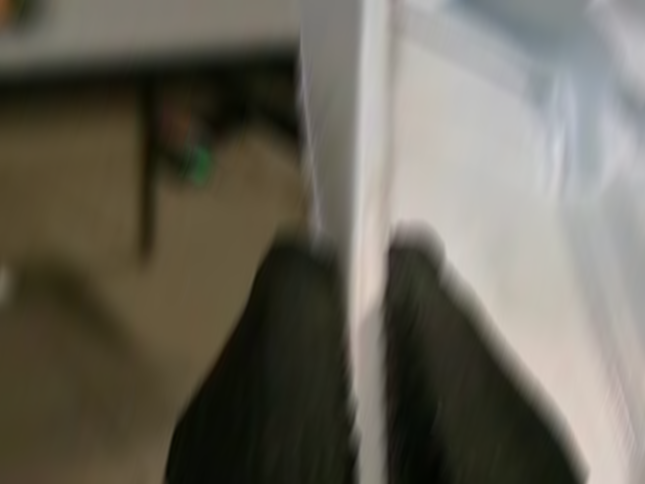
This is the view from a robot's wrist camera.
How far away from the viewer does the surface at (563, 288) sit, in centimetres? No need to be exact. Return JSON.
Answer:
{"estimate_cm": 16}
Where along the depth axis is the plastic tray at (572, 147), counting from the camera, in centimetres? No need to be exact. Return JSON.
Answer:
{"estimate_cm": 18}
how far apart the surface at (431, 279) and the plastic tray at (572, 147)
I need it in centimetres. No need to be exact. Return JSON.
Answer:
{"estimate_cm": 12}
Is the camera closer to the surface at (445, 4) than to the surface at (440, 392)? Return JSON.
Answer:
{"estimate": false}
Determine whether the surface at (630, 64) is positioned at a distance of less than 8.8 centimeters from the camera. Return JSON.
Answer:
{"estimate": false}
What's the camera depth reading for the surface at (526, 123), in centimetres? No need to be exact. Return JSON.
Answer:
{"estimate_cm": 18}
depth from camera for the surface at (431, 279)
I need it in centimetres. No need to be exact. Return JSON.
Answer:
{"estimate_cm": 8}
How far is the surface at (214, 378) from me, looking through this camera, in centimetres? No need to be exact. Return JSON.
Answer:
{"estimate_cm": 7}
